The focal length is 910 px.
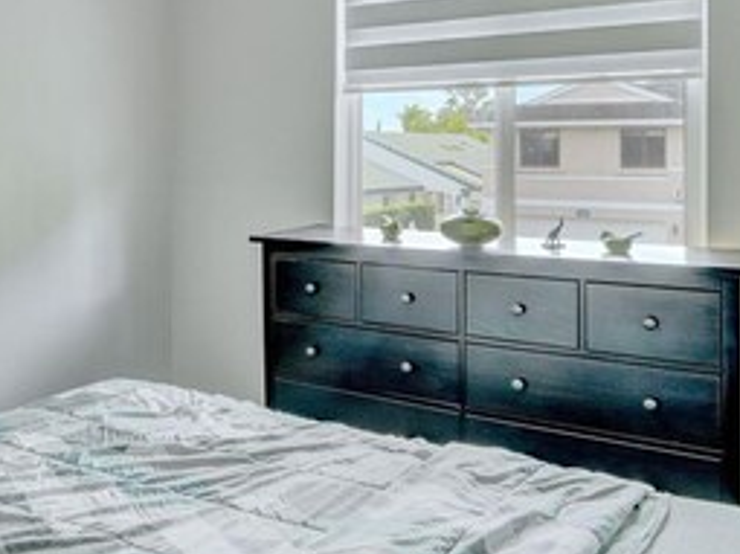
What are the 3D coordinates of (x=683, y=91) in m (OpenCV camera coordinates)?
(1.03, -0.65, 3.34)

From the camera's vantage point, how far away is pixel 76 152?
3.67 meters

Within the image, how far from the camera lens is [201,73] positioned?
4.12 meters

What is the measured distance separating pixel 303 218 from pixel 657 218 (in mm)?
1371

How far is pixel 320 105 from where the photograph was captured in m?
3.87

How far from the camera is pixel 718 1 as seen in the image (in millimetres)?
3197

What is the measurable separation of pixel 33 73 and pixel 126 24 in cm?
62

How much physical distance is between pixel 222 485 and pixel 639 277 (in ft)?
5.15

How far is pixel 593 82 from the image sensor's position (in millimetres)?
3438

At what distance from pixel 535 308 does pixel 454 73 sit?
108 centimetres

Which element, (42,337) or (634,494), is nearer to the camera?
(634,494)

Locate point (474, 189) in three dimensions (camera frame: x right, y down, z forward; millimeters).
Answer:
(380, -350, 3682)

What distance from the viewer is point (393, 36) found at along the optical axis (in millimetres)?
3706

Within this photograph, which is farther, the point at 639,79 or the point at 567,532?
the point at 639,79

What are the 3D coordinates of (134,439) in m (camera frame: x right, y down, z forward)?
(-0.51, 0.35, 1.95)

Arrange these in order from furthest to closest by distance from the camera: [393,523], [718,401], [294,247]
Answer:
[294,247]
[718,401]
[393,523]

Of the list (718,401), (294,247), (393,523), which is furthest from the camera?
(294,247)

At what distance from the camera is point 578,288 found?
294cm

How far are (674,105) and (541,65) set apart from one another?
457mm

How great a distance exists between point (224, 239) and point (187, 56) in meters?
0.89

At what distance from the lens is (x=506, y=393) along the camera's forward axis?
3.08 metres

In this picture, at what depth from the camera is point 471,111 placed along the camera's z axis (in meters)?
3.66

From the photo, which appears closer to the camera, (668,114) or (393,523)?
(393,523)
